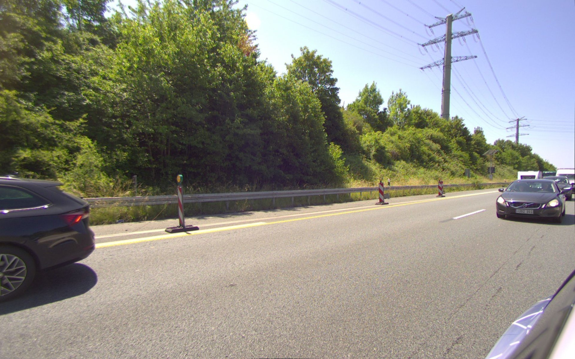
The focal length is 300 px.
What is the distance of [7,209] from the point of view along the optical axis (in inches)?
141

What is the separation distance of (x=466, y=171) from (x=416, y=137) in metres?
10.9

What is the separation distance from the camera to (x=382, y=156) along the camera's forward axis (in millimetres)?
32400

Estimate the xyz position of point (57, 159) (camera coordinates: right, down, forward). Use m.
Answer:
(-7.88, -0.55, 10.38)

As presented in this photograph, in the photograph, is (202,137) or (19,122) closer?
(19,122)

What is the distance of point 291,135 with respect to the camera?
18.3 meters

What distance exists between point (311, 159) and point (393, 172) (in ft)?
46.9

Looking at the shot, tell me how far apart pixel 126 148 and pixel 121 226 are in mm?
6709

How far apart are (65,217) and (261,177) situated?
599 inches

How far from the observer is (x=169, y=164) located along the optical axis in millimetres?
17388

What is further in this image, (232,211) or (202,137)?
(202,137)

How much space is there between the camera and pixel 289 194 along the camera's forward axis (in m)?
15.3

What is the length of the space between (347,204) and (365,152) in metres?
17.2

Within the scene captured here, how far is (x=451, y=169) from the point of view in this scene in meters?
41.8

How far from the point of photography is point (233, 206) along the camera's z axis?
12.9m

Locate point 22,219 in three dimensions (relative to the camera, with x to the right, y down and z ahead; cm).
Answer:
(-318, 50, 362)

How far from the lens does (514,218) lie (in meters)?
10.7

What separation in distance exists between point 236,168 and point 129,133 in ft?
18.4

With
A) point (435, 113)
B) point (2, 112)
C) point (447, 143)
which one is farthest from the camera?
point (435, 113)

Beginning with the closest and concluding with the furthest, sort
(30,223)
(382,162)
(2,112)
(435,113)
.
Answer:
(30,223) < (2,112) < (382,162) < (435,113)

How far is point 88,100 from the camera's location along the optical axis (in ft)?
41.9

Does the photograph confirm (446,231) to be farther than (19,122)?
No

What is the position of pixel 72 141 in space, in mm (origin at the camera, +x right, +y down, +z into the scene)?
(-8258, -1313, 11594)
